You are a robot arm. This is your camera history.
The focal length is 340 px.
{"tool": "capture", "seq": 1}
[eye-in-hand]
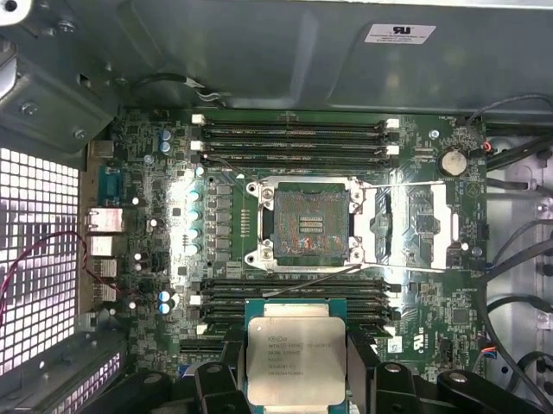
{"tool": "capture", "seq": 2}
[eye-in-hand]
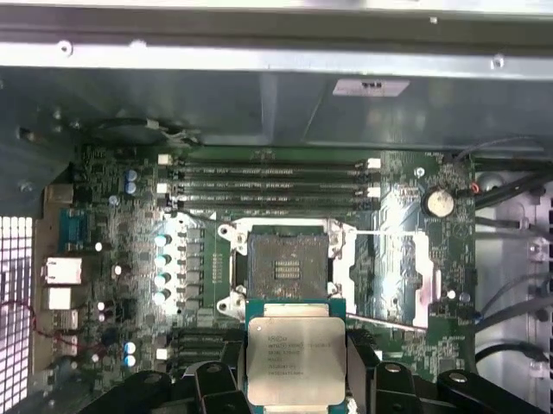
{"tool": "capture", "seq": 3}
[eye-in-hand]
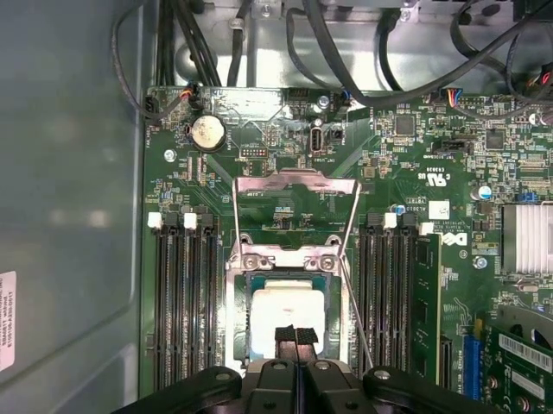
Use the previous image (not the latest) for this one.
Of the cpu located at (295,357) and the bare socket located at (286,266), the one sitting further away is the bare socket.
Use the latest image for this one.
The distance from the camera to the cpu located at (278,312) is 8.1 inches.
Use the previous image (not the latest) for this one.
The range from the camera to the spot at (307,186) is 10.1 inches.
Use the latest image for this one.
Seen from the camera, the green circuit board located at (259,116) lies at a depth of 8.5 inches.
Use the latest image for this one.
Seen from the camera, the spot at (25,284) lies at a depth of 4.5 inches.
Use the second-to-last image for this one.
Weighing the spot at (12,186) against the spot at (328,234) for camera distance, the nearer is the spot at (12,186).
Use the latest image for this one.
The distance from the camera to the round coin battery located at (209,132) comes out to 8.2 inches.
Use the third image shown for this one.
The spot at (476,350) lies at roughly 8.1 inches from the camera.
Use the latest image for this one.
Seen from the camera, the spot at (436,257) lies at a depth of 7.3 inches.
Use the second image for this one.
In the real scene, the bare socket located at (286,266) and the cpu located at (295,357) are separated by 4.4 inches, point to point.
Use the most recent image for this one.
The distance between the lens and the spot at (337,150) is 8.5 inches.
